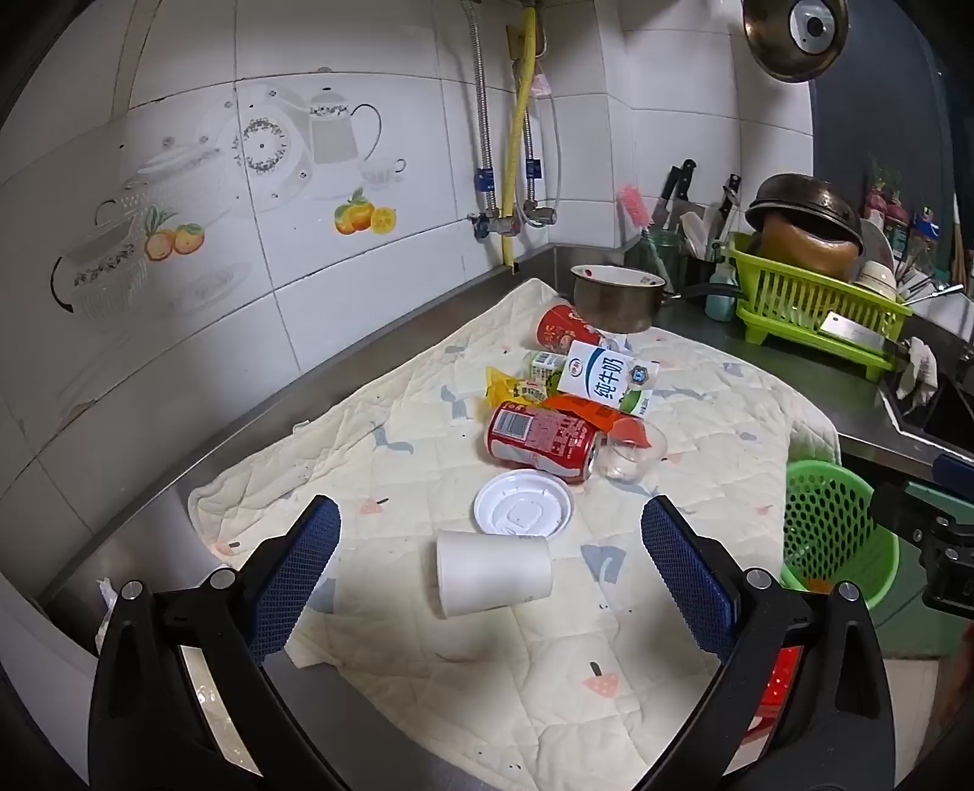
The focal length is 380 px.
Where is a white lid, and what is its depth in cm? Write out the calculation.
Pixel: (522, 501)
Edges: (475, 500), (572, 505)
Span in pixels = √((572 − 475)² + (505 − 500)²) = 97 px
True span ≈ 9.7 cm
Depth = focal length × true span / span in pixels = 380 × 9.7 / 97 = 38.0 cm
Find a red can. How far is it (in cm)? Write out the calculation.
Pixel: (539, 437)
Edges: (488, 423), (595, 456)
Span in pixels = √((595 − 488)² + (456 − 423)²) = 112 px
True span ≈ 11.3 cm
Depth = focal length × true span / span in pixels = 380 × 11.3 / 112 = 38.3 cm
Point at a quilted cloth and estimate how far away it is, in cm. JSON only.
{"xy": [570, 690], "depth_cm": 20.6}
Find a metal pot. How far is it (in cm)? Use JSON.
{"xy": [613, 297], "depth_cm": 62.0}
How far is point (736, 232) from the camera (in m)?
0.700
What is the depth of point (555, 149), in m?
0.682
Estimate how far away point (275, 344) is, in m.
0.368
